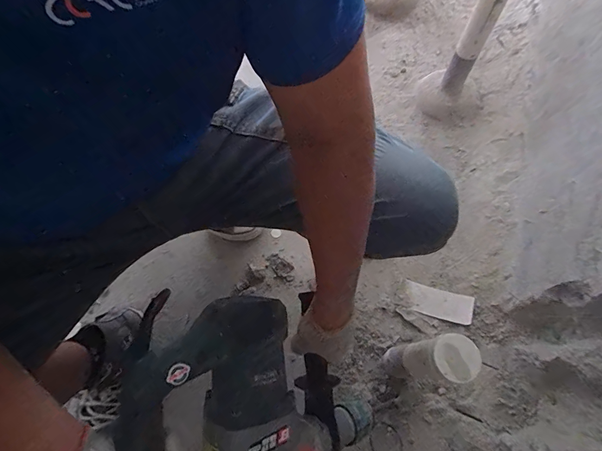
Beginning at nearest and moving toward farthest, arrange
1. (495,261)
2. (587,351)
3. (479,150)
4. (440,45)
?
1. (587,351)
2. (495,261)
3. (479,150)
4. (440,45)

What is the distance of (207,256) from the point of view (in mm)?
718

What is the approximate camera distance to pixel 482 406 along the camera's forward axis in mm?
608

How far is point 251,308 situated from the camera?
1.378ft

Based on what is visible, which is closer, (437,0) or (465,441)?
(465,441)

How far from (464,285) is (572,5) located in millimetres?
631

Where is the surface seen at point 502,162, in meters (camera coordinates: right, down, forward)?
(0.437, -0.137, 0.751)

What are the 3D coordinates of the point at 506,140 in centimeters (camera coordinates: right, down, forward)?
(45.8, -18.9, 77.0)

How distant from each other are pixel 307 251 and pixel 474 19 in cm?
56.5

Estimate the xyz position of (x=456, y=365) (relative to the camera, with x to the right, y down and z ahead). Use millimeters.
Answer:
(174, 157, 387)

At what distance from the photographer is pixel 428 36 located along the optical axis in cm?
96.0

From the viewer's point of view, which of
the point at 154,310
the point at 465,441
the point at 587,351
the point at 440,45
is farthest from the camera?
the point at 440,45

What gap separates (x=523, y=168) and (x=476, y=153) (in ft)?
0.348

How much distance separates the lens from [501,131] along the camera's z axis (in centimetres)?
78.4

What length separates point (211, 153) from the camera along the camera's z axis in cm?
40.3

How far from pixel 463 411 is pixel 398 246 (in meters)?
0.393

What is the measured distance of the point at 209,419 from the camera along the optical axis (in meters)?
0.384

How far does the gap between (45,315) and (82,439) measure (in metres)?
0.152

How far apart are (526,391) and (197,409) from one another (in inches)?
21.33

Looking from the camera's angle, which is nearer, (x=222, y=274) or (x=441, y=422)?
(x=441, y=422)

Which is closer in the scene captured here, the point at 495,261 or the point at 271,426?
the point at 271,426

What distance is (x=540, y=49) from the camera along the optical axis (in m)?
0.795

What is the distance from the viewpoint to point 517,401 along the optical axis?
1.933 ft
